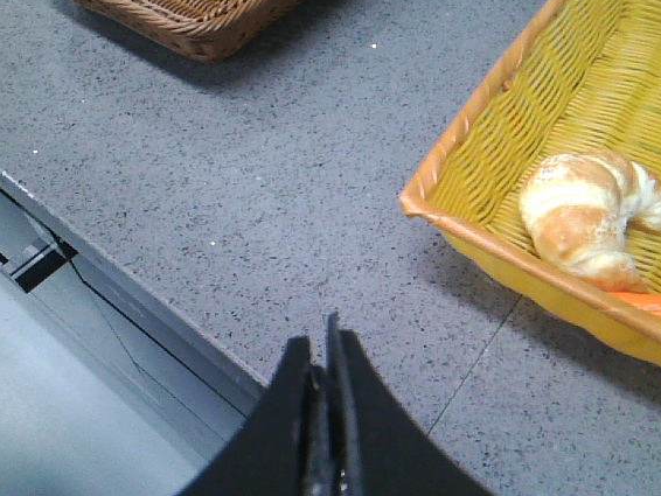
Tell me which of pixel (436, 230) and pixel (311, 70) sits nearer to the lens.
[a] pixel (436, 230)
[b] pixel (311, 70)
a
Tell me which of pixel (298, 131) and pixel (397, 302) sits nearer to the lens.
[a] pixel (298, 131)
[b] pixel (397, 302)
b
Tell me which of pixel (61, 339) and pixel (527, 339) sits nearer to the lens.
[a] pixel (61, 339)
[b] pixel (527, 339)
b
How far is pixel (655, 413) from where the picture was taken?
[a] 6 inches
[b] 13 inches
b
If you stretched a string from pixel (397, 302) straight to pixel (61, 339), how long would it be?
[a] 24 inches
[b] 78 inches
[c] 43 inches
[d] 140 inches
c
